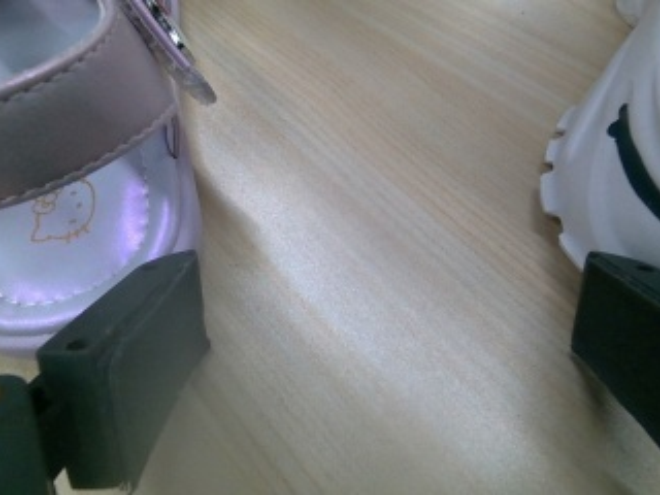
1. Which is more close to camera, the surface at column 539, row 444 or the surface at column 397, row 108?
the surface at column 539, row 444
2. Next: the surface at column 588, row 194 or the surface at column 219, row 194, which is closer to the camera?
the surface at column 588, row 194
3. In this image, which is closer: the surface at column 232, row 471 or the surface at column 9, row 180?
the surface at column 9, row 180
4. Need depth of the surface at column 491, row 25 from the camera. [mm]
about 150 millimetres
5. Give me the direct distance from the surface at column 397, row 108 to the surface at column 588, row 194. [mm]
about 61 millimetres
